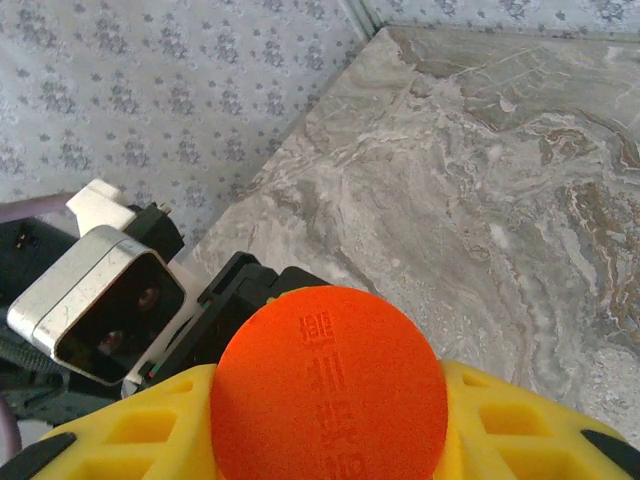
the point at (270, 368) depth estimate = 0.079 m
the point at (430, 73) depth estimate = 0.580 m
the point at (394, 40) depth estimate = 0.675 m
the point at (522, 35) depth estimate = 0.514 m
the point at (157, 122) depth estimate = 0.643 m
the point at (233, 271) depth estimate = 0.193 m
